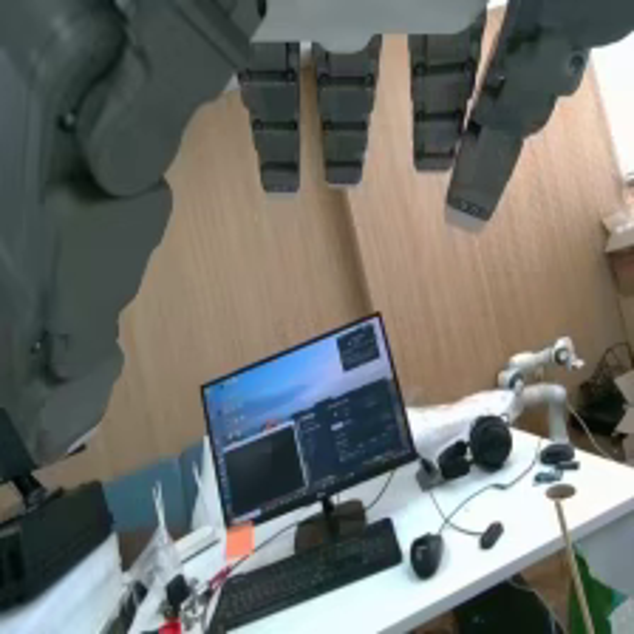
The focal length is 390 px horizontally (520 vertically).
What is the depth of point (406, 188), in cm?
273.2
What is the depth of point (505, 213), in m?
2.892
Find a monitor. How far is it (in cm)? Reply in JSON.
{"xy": [309, 423], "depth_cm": 107.4}
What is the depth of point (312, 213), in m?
2.900
